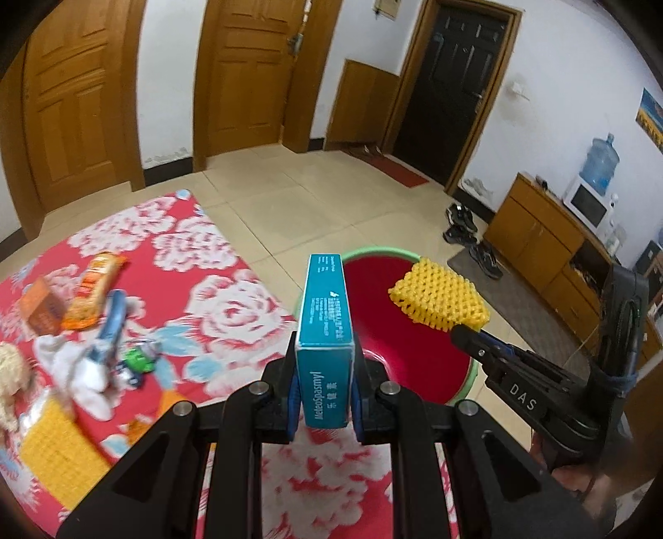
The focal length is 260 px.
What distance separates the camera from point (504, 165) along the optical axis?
61.92 inches

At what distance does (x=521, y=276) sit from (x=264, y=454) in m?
1.794

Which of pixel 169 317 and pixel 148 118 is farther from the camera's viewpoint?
pixel 148 118

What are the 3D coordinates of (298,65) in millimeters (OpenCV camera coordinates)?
(-240, -1671, 1517)

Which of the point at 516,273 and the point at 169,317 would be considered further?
the point at 516,273

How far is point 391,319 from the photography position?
449 mm

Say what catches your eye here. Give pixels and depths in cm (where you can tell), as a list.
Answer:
- snack packet (93, 284)
- net (440, 299)
- teal medicine box (327, 331): 8.9 cm
- red flowered cloth (215, 298): 23.1 cm
- orange box (42, 309)

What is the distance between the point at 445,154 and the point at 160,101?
234.4 centimetres

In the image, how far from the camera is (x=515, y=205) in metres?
1.234

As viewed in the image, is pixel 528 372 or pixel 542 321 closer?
pixel 528 372

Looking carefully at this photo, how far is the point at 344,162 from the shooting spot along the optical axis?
2.007 meters

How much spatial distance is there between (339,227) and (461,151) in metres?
1.482

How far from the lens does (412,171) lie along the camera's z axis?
89.80 inches

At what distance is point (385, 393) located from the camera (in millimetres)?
75

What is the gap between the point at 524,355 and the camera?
0.161 metres

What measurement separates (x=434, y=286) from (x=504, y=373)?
10.3cm

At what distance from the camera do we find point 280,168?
167.8cm

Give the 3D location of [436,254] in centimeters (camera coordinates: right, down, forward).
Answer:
(60.8, -11.5, 134.5)
